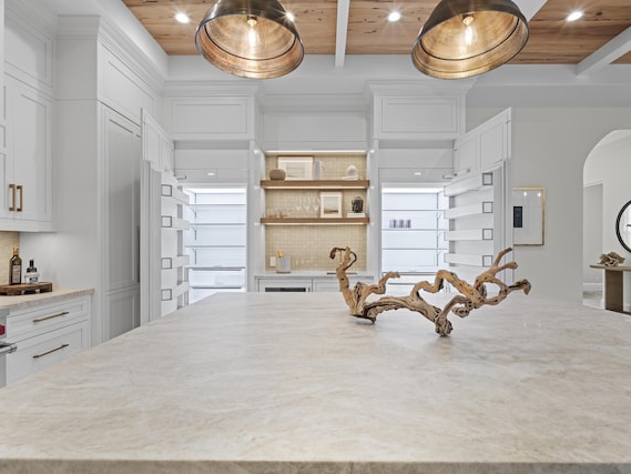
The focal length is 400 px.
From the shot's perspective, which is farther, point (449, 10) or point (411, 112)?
point (411, 112)

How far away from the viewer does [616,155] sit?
6.57 m

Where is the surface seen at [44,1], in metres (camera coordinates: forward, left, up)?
(2.59, 1.70, 1.48)

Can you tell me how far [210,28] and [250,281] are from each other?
2.54 m

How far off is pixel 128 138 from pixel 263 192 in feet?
4.78

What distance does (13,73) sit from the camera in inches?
96.2

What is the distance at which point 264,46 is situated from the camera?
1599 mm

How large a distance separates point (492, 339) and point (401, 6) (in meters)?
2.70

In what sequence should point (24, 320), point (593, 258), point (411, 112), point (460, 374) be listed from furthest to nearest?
point (593, 258), point (411, 112), point (24, 320), point (460, 374)

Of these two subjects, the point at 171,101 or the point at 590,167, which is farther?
the point at 590,167

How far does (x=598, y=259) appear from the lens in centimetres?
883

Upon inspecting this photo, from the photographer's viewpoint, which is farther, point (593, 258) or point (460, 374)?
point (593, 258)

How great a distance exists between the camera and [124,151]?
3183 millimetres

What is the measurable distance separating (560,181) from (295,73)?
3141 mm

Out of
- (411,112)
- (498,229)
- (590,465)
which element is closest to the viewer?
(590,465)

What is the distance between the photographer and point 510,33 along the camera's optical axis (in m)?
1.46

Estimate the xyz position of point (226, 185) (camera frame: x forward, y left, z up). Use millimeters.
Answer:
(3988, 866, 500)

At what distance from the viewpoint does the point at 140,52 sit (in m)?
3.24

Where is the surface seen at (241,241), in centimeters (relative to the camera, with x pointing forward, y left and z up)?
(423, 77, -5)

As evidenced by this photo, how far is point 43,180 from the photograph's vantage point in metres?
2.72

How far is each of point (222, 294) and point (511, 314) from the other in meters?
1.38

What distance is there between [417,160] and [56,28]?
316cm

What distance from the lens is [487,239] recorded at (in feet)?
9.70
